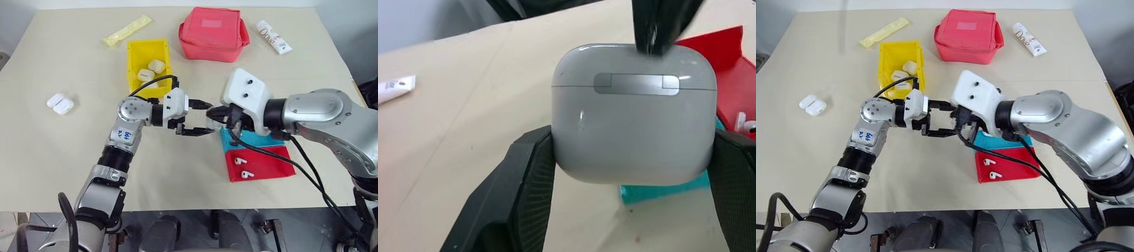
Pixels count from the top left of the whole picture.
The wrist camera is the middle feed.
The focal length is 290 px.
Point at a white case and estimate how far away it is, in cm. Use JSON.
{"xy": [633, 115], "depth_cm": 8.7}
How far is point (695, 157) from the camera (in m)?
0.088
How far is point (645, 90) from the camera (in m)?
0.087
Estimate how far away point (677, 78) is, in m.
0.087
